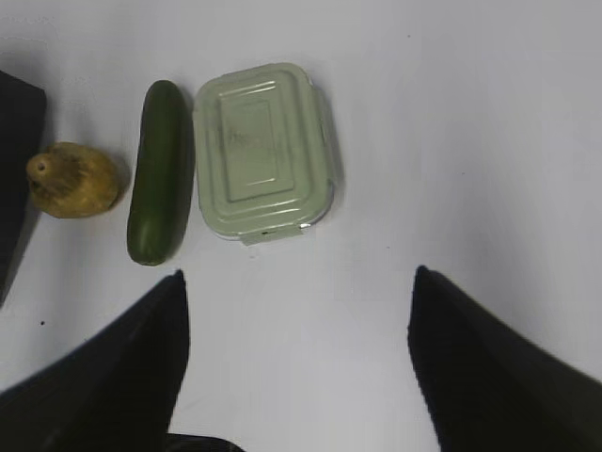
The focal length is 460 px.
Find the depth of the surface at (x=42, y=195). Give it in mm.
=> Approx. 384 mm
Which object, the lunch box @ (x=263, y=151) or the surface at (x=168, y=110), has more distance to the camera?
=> The surface at (x=168, y=110)
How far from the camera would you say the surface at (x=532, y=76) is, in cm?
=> Approx. 39.0 cm
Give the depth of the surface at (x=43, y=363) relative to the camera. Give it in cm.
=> Approx. 39.7 cm
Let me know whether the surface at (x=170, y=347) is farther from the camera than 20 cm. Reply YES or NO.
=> NO
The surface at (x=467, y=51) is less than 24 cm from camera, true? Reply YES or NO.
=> NO
